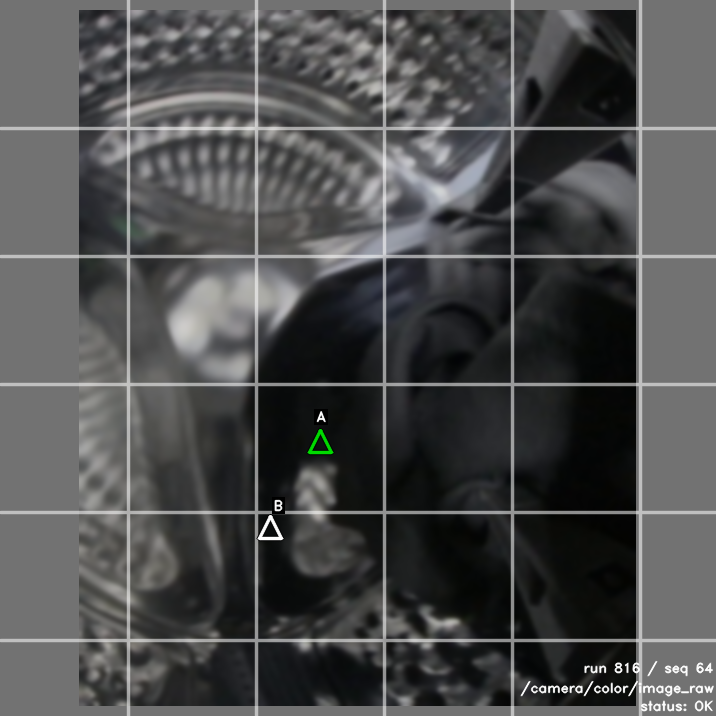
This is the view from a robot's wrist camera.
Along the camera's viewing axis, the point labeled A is 19.4 centimetres out.
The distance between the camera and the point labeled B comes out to 17.2 centimetres.
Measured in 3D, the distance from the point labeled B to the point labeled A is 7.5 centimetres.
